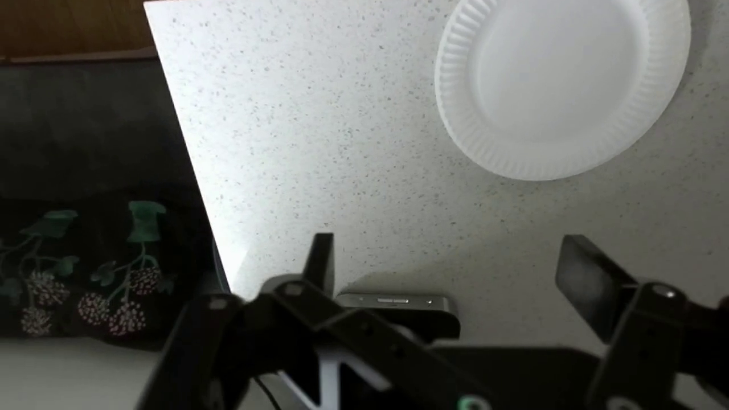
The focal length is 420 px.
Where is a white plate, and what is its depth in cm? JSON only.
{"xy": [560, 69], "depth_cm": 40.1}
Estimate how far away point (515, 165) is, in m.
0.454
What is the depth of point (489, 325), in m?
0.574
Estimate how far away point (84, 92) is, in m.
0.862
